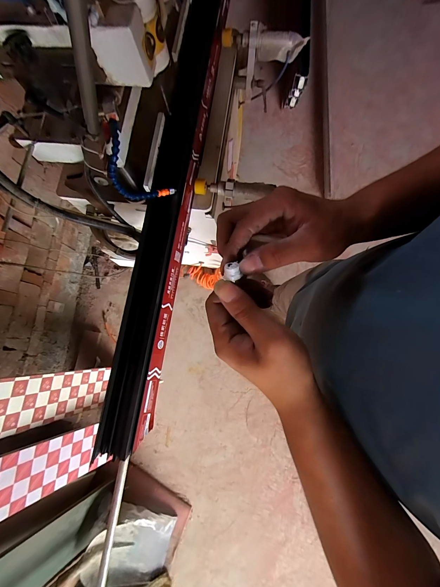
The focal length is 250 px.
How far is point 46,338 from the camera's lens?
1313 mm

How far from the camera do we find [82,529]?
3.843 feet

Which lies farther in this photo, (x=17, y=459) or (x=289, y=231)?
(x=17, y=459)

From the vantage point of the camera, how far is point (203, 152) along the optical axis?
75.7 cm

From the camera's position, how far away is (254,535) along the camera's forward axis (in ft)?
4.114

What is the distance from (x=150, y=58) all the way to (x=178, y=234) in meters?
0.357

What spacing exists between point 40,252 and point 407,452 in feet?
4.987

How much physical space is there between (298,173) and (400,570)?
1.811m

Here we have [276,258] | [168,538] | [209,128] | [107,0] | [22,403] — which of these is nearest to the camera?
[276,258]

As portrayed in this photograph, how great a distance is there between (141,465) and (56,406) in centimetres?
61.7

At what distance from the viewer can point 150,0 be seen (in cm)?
46.0

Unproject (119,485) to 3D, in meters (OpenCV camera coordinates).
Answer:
(-0.251, 0.479, 0.635)

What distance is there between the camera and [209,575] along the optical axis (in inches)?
49.63

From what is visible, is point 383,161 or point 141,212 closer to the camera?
point 141,212

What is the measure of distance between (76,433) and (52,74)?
1.166m

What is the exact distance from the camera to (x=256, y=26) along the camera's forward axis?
0.765 meters

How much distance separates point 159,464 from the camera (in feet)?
4.398

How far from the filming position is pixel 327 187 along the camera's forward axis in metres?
1.665

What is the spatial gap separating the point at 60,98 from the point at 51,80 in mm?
34

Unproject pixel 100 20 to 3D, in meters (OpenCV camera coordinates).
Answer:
(-0.206, -0.472, 0.440)

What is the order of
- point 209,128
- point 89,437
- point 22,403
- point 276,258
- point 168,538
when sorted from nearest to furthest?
point 276,258 → point 209,128 → point 22,403 → point 89,437 → point 168,538

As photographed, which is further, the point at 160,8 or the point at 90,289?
the point at 90,289

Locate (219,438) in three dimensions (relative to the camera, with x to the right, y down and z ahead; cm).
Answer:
(-0.5, 76.4, 134.3)
